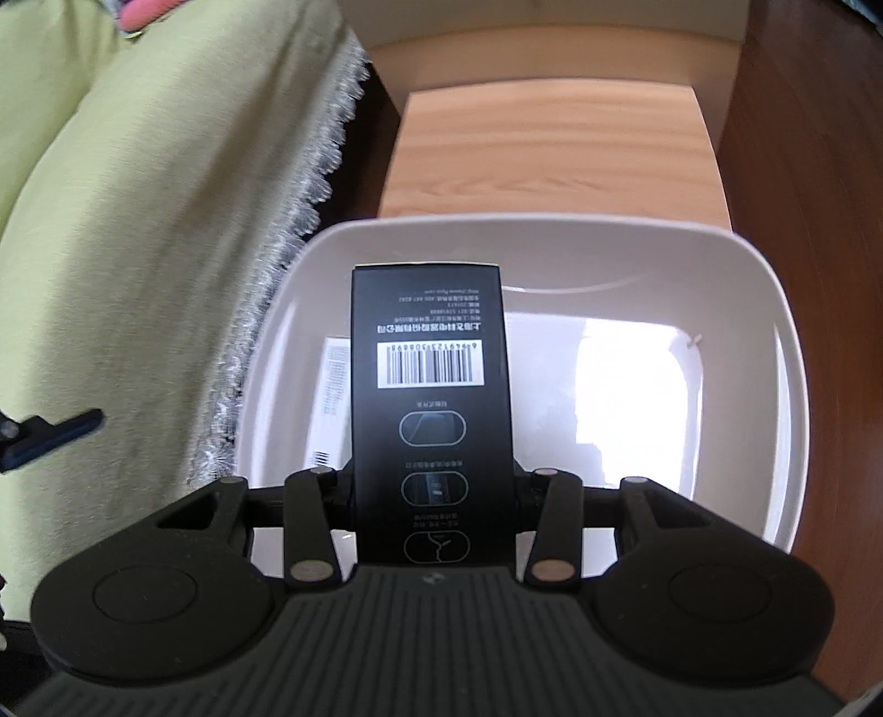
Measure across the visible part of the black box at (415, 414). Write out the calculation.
Actual size ≈ 3.7 cm
Edge pixels: (352, 416), (510, 412)
Apparent size = √((510 - 352)² + (416 - 412)²) = 158 px
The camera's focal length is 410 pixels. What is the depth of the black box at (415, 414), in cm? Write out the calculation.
Depth = focal length × actual size / apparent size = 410 × 3.7 / 158 = 9.6 cm
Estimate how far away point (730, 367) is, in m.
0.20
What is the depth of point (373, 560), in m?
0.09
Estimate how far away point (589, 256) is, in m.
0.21
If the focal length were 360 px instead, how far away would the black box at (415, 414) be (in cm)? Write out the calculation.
Depth = focal length × actual size / apparent size = 360 × 3.7 / 158 = 8.4 cm
